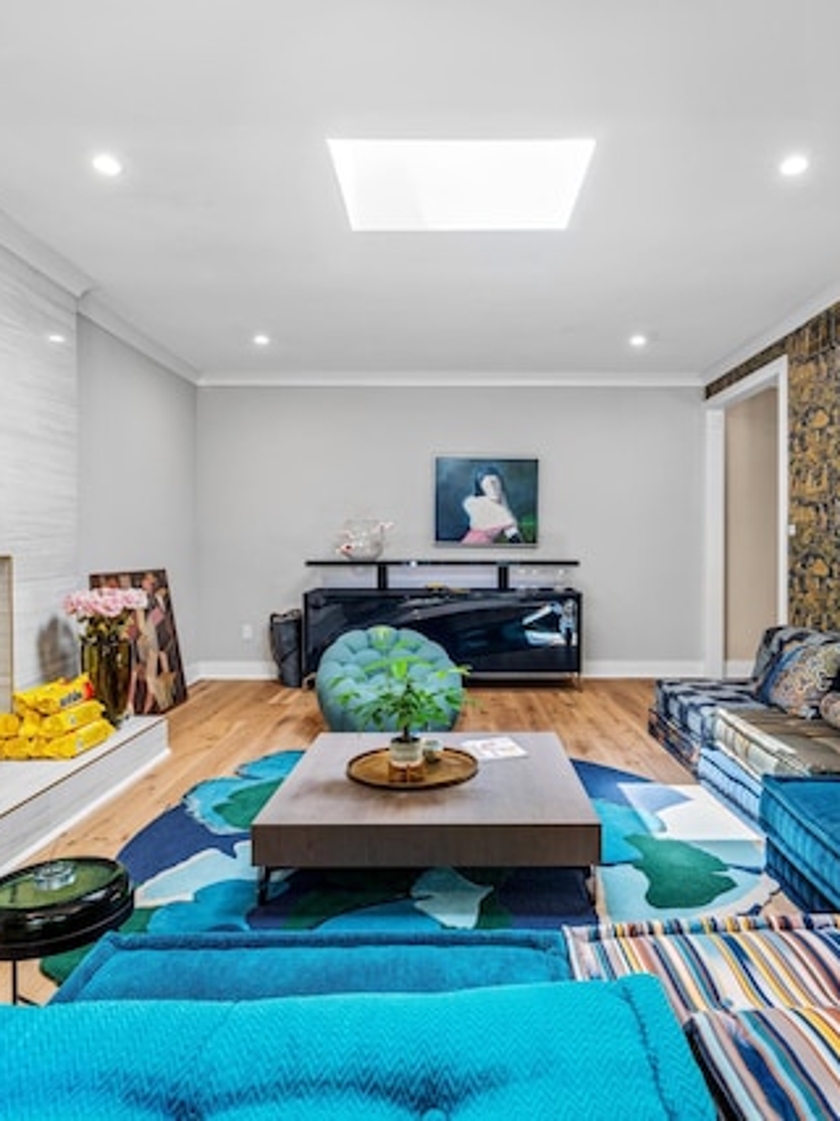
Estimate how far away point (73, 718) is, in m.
3.225
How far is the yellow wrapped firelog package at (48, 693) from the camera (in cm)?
321.1
